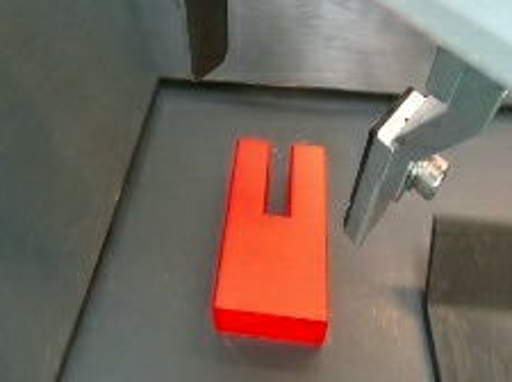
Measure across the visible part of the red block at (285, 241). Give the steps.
True span ≈ 6.1 cm
Opposite edges: (223, 235), (325, 246)
Apparent span = √((325 − 223)² + (246 − 235)²) = 103 px
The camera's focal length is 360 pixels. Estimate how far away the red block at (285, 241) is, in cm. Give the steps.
Distance = focal length × true span ÷ apparent span = 360 × 6.1 ÷ 103 = 21.3 cm
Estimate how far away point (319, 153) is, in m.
0.248
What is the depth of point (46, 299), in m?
0.195
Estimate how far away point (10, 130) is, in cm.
20.3
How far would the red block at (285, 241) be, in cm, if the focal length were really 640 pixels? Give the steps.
Distance = focal length × true span ÷ apparent span = 640 × 6.1 ÷ 103 = 37.9 cm
